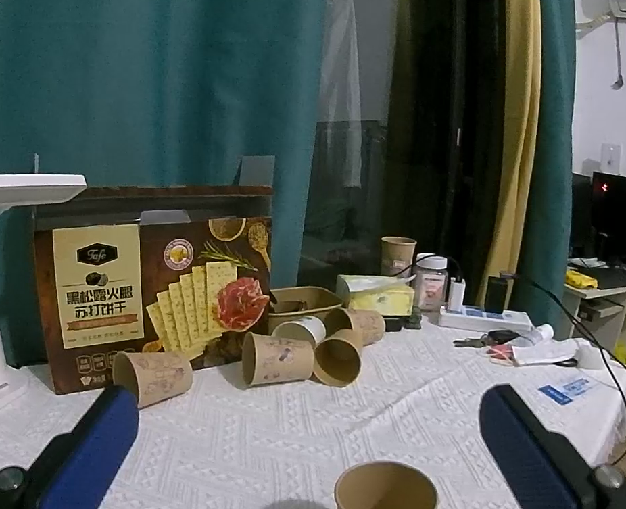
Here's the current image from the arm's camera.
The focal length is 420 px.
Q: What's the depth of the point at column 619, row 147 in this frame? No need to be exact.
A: 170 cm
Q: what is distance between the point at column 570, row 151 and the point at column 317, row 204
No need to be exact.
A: 97 cm
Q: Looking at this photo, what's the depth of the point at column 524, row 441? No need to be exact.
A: 8 cm
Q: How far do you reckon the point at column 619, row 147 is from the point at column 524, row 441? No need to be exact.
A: 234 cm
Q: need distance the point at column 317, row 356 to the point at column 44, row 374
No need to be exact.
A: 40 cm
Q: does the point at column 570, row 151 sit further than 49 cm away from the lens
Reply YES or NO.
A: YES
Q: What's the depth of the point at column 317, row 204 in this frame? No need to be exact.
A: 165 cm
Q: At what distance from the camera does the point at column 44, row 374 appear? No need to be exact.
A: 49 cm
